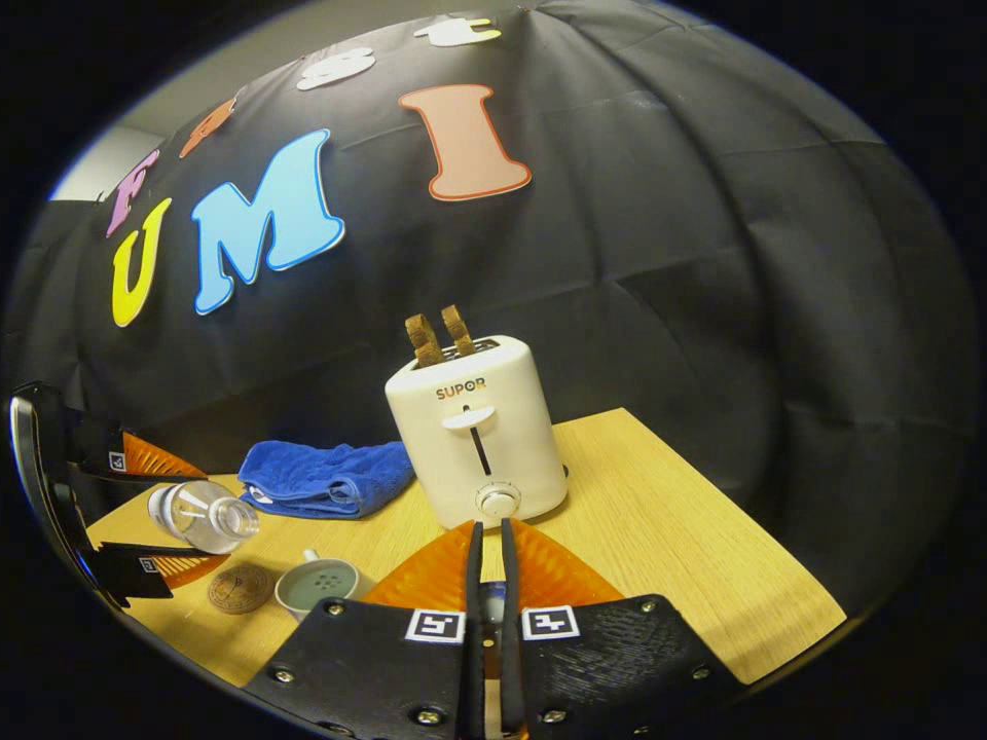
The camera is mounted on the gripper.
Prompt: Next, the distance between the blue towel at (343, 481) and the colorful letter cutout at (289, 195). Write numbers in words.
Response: Fifty-one centimetres.

